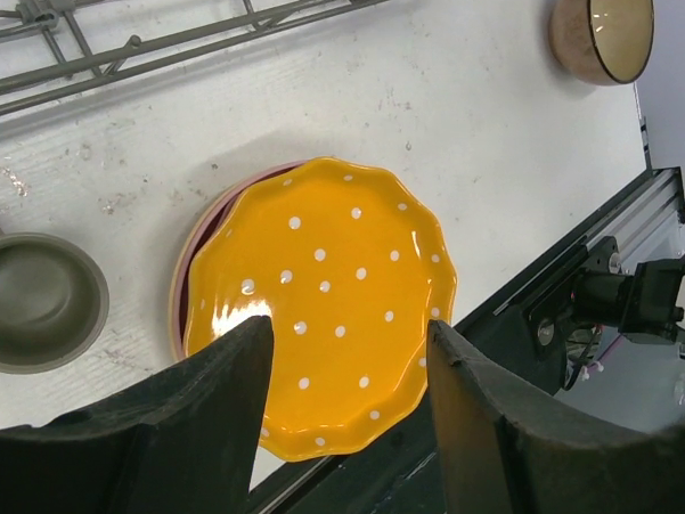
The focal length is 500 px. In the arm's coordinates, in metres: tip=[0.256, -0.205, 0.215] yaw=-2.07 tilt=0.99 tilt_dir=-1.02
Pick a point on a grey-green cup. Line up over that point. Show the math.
Grey-green cup: pixel (24, 300)
Spot straight below the gripper: (183, 283)
Gap right in the picture ≈ -0.075 m
Gap up in the picture ≈ -0.008 m
Picture right, in the arm's axes = (cos(yaw), sin(yaw)) = (cos(-2.07), sin(-2.07)) = (-0.479, -0.878)
Picture up, in the arm's axes = (-sin(yaw), cos(yaw)) = (0.878, -0.479)
Move = gap right · picture right + gap up · picture up = -0.075 · (-0.479, -0.878) + (-0.008) · (0.878, -0.479) = (0.029, 0.070) m
Goal = tip + move = (0.256, -0.205) + (0.029, 0.070) = (0.285, -0.135) m
Length of the move = √(0.029² + 0.070²) = 0.076 m
Lined up before moving (within 0.02 m)? 0.076 ≥ 0.02, so no
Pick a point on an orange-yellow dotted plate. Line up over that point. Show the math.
Orange-yellow dotted plate: pixel (323, 257)
Spot straight below the gripper: (183, 283)
Gap right in the picture ≈ 0.088 m
Gap up in the picture ≈ 0.014 m
Picture right, in the arm's axes = (cos(yaw), sin(yaw)) = (cos(-2.07), sin(-2.07)) = (-0.479, -0.878)
Picture up, in the arm's axes = (-sin(yaw), cos(yaw)) = (0.878, -0.479)
Move = gap right · picture right + gap up · picture up = 0.088 · (-0.479, -0.878) + 0.014 · (0.878, -0.479) = (-0.030, -0.084) m
Goal = tip + move = (0.256, -0.205) + (-0.030, -0.084) = (0.226, -0.289) m
Length of the move = √((-0.030)² + (-0.084)²) = 0.089 m
Lined up before moving (within 0.02 m)? 0.089 ≥ 0.02, so no
